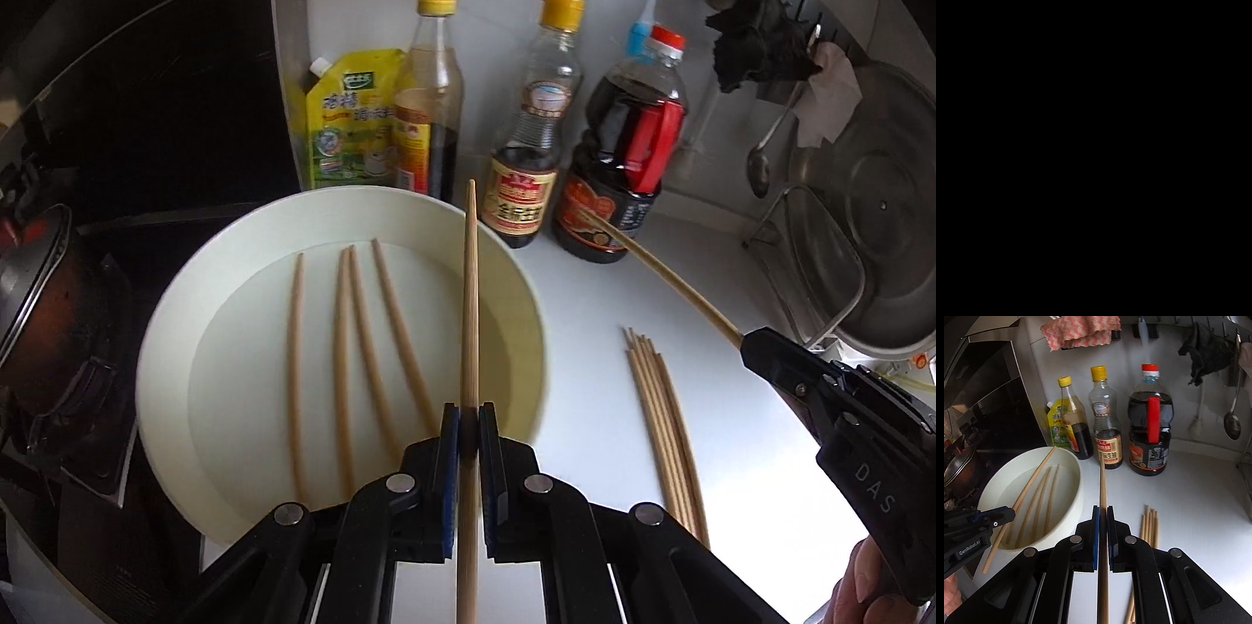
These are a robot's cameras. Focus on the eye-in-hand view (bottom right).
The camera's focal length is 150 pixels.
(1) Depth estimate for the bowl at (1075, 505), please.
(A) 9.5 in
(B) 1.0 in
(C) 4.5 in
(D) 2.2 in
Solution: (A)
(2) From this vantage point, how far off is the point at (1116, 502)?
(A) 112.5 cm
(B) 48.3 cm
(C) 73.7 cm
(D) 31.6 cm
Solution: (D)
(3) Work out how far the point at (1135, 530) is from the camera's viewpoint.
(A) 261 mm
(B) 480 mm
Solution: (A)
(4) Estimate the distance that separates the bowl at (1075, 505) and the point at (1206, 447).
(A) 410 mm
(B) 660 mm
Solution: (A)
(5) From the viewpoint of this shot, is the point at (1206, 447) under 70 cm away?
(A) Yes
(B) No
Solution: (A)
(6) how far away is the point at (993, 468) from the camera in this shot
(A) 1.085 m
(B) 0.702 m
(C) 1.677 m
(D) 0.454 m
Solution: (D)
